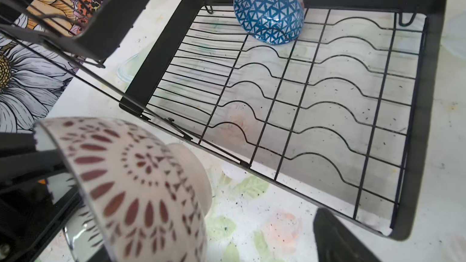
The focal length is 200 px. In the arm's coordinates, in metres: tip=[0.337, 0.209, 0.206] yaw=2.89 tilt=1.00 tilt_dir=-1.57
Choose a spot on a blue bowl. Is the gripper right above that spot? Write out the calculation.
Blue bowl: pixel (269, 12)
Spot straight below the gripper: (287, 218)
Error right in the picture ≈ 0.014 m (measured in the arm's xy plane; from this camera angle, the point appears left of the landing spot)
Error up in the picture ≈ 0.305 m
Picture right, in the arm's axes = (cos(yaw), sin(yaw)) = (cos(2.89), sin(2.89)) = (-0.969, 0.249)
Picture up, in the arm's axes = (-sin(yaw), cos(yaw)) = (-0.249, -0.969)
Move = error right * picture right + error up * picture up = 0.014 * (-0.969, 0.249) + 0.305 * (-0.249, -0.969) = (-0.090, -0.292) m
New position = tip + move = (0.337, 0.209) + (-0.090, -0.292) = (0.247, -0.083) m
Distance to move = sqrt((-0.090)^2 + (-0.292)^2) = 0.306 m
Lined up (within 0.02 m)? 0.306 >= 0.02, so no
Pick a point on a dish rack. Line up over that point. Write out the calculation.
Dish rack: pixel (364, 72)
Spot straight below the gripper: (287, 218)
Error right in the picture ≈ 0.125 m
Error up in the picture ≈ 0.160 m
Picture right, in the arm's axes = (cos(yaw), sin(yaw)) = (cos(2.89), sin(2.89)) = (-0.969, 0.249)
Picture up, in the arm's axes = (-sin(yaw), cos(yaw)) = (-0.249, -0.969)
Move = error right * picture right + error up * picture up = 0.125 * (-0.969, 0.249) + 0.160 * (-0.249, -0.969) = (-0.161, -0.124) m
New position = tip + move = (0.337, 0.209) + (-0.161, -0.124) = (0.176, 0.085) m
Distance to move = sqrt((-0.161)^2 + (-0.124)^2) = 0.203 m
Lined up to begin with (within 0.02 m)? 0.203 >= 0.02, so no
